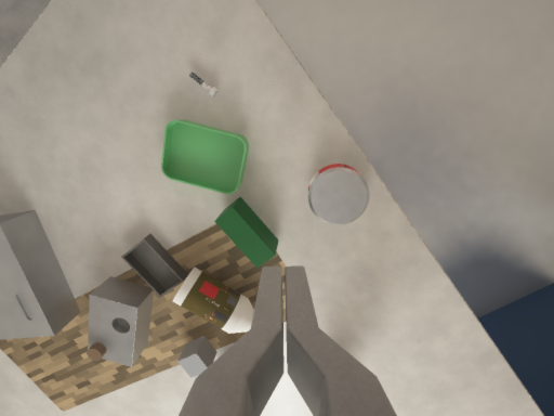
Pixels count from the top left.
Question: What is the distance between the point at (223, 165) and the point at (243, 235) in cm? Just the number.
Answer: 11

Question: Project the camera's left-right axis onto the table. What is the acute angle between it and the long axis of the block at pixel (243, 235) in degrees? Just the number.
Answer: 50

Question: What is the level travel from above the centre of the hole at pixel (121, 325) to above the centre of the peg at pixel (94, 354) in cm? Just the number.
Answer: 7

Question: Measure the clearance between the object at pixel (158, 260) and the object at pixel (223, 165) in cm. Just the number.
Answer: 11

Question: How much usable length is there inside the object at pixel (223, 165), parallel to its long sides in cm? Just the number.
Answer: 11

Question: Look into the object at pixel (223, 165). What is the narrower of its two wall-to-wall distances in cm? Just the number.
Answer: 8

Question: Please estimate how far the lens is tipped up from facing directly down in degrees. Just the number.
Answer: 20

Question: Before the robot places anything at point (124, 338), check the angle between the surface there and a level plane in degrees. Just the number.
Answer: 1

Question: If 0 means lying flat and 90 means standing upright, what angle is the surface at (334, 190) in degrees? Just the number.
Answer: 0

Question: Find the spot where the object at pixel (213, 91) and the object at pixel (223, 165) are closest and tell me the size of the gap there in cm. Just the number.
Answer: 4

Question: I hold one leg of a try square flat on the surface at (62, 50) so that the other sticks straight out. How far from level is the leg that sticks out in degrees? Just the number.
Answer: 90

